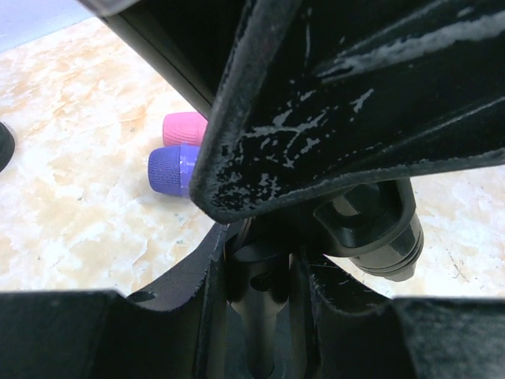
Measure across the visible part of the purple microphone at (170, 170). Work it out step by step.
True size ≈ 4.2 cm
Edges: (166, 194), (175, 146)
Apparent size = sqrt((175 - 166)^2 + (194 - 146)^2) = 49 px
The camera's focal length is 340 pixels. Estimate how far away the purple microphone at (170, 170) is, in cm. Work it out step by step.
Depth = focal length * true size / apparent size = 340 * 4.2 / 49 = 29.1 cm
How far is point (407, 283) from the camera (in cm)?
27.9
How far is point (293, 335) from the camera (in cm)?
11.0
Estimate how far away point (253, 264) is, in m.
0.11
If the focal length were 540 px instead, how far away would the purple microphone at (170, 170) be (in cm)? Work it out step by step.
Depth = focal length * true size / apparent size = 540 * 4.2 / 49 = 46.3 cm
